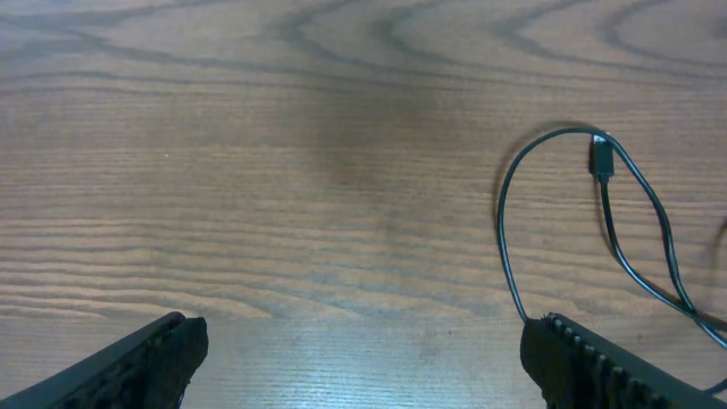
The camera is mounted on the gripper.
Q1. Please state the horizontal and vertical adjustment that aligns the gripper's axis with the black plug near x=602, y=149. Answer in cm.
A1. right: 20 cm, then down: 2 cm

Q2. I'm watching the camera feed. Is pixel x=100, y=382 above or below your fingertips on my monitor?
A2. below

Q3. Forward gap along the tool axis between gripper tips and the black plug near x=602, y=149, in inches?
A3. approximately 9 in

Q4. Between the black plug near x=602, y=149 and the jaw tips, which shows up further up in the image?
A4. the black plug near x=602, y=149

